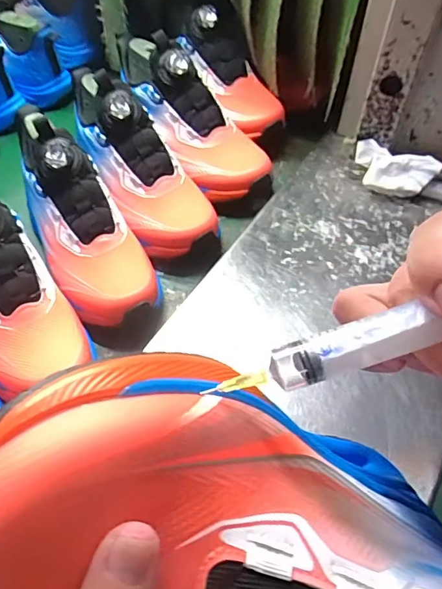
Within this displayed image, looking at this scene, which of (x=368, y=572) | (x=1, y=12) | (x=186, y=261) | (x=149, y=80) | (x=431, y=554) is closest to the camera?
(x=368, y=572)

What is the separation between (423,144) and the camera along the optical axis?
59.2 centimetres

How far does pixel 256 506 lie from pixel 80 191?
0.360 metres

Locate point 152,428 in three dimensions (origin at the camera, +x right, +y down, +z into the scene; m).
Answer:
(-0.024, 0.045, 0.152)

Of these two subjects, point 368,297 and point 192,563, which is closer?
point 192,563

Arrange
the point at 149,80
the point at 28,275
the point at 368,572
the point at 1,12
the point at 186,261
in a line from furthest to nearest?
1. the point at 1,12
2. the point at 149,80
3. the point at 186,261
4. the point at 28,275
5. the point at 368,572

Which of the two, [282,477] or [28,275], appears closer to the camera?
[282,477]

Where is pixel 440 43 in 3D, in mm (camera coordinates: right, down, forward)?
(217, -256, 506)

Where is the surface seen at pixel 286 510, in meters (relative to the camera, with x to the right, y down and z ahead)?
(0.022, 0.077, 0.172)

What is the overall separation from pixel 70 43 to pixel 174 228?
1.674ft

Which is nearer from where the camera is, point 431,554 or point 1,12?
point 431,554

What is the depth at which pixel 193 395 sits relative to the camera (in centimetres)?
17.3

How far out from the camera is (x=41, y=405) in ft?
0.467

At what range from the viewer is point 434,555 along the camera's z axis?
0.691ft

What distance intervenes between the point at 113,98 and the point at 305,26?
0.276m

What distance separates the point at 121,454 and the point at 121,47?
61.0cm

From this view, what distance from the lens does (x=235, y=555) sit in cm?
15.7

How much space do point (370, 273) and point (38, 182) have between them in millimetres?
339

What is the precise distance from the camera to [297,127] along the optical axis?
0.672 metres

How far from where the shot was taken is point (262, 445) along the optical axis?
179 mm

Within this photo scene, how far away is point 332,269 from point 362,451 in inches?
9.08

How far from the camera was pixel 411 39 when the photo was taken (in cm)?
47.8

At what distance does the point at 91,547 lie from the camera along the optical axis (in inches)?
5.58
